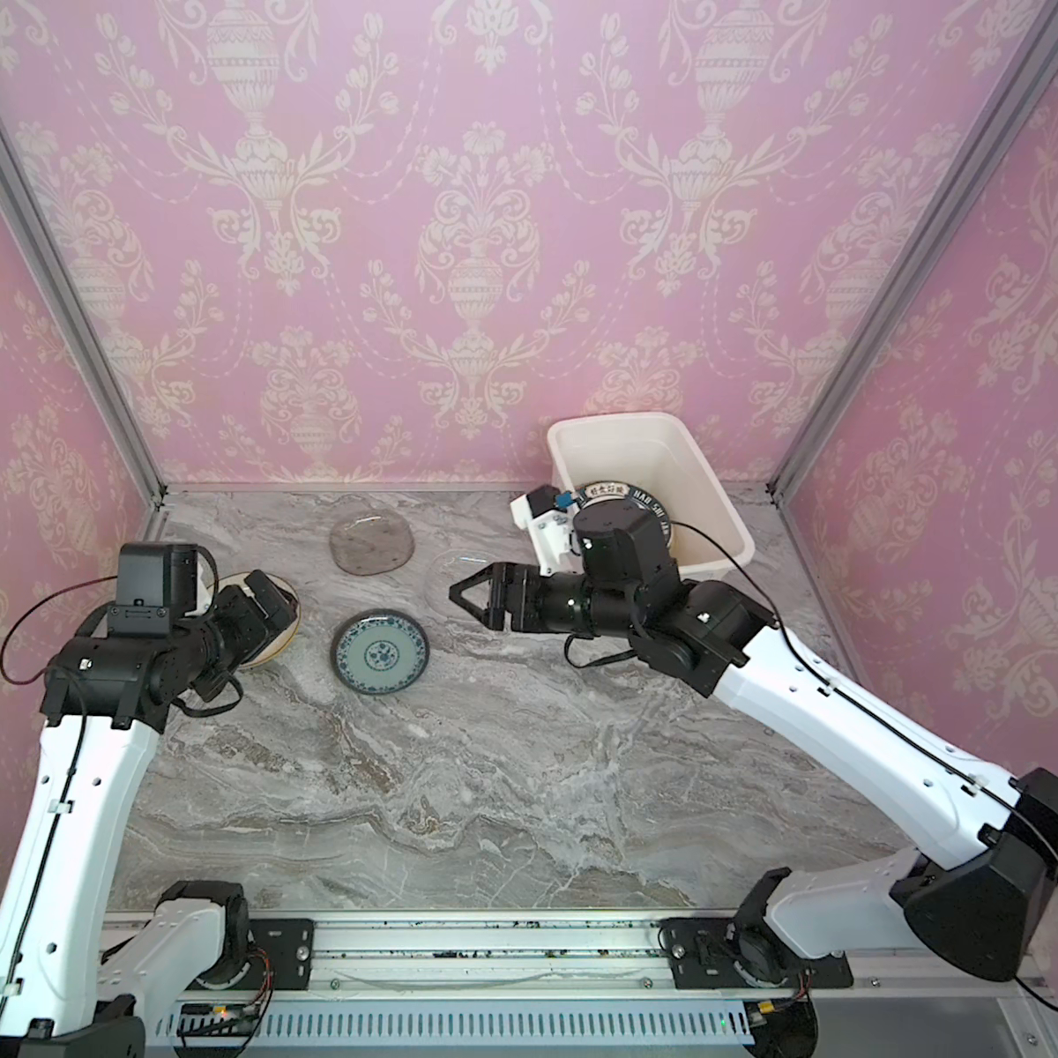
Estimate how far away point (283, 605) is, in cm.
64.6
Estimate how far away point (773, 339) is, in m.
1.035
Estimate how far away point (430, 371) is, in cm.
107.9
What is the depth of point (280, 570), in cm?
111.0
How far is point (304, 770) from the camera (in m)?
0.899
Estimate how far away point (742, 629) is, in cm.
50.7
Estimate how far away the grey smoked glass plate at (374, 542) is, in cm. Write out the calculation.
Actual span ≈ 15.4 cm
Edges: (330, 542), (417, 542)
Apparent span = 417 - 330 = 87 px
Focal length ≈ 650 px
Depth = focal length · actual span / apparent span = 650 · 15.4 / 87 = 115.1 cm
